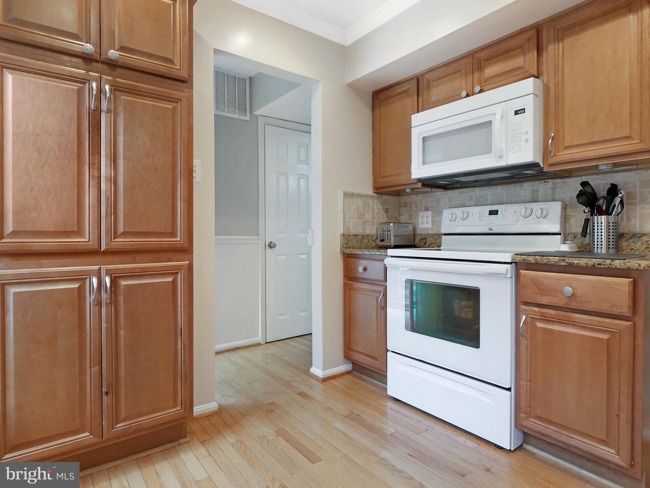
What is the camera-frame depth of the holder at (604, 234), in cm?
165.0
